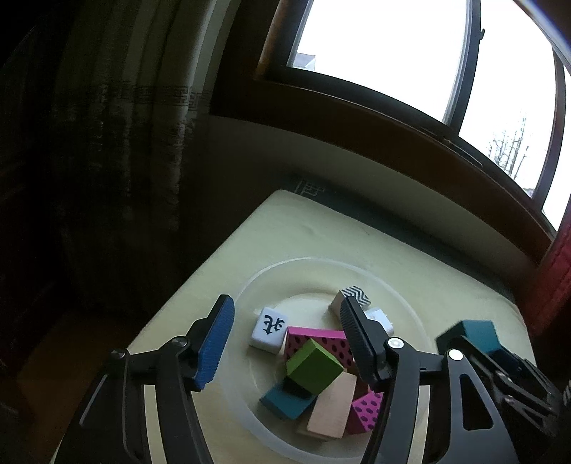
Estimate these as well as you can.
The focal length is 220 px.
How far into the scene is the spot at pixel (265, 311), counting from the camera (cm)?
~19.9 centimeters
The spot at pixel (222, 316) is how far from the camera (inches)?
~3.9 inches
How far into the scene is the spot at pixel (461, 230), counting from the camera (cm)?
~44.8 centimeters
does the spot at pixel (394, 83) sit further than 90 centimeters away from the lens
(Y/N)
N
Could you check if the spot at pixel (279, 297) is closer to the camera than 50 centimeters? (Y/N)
Y
